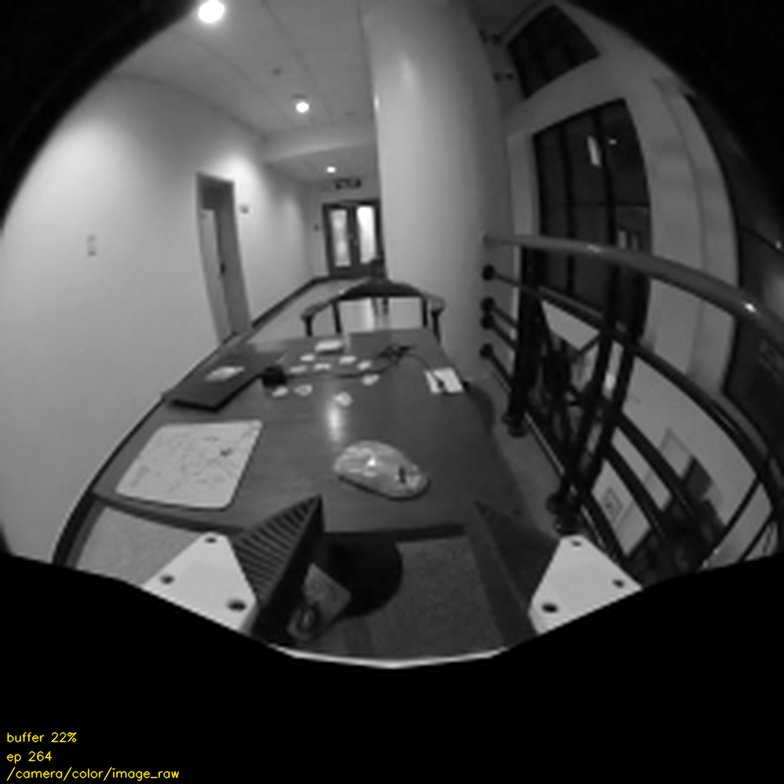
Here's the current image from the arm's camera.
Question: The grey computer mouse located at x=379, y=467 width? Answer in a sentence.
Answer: Side to side, the width of the grey computer mouse located at x=379, y=467 is about 2.5 inches.

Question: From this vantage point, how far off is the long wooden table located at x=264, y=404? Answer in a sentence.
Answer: The range from the camera to the long wooden table located at x=264, y=404 is 23.1 inches.

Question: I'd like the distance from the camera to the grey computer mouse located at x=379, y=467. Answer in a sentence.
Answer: Seen from the camera, the grey computer mouse located at x=379, y=467 lies at a depth of 14.6 inches.

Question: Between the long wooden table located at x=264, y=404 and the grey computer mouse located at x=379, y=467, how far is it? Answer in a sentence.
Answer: The actual distance between the grey computer mouse located at x=379, y=467 and the long wooden table located at x=264, y=404 is close to 13.1 inches.

